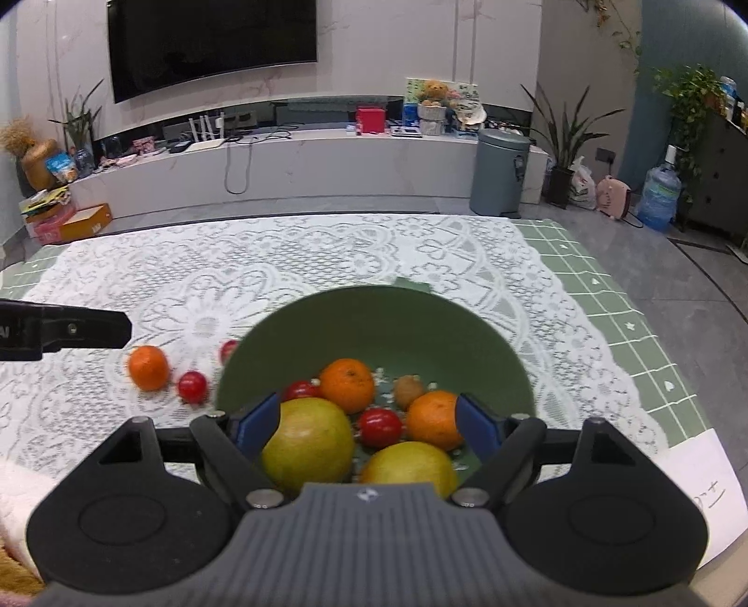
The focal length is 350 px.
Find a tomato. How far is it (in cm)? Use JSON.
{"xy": [380, 427], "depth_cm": 23.9}
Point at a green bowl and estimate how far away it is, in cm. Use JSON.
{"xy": [398, 329], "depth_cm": 28.8}
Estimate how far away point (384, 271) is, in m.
0.443
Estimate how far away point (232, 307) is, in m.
0.388
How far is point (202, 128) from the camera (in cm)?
158.6
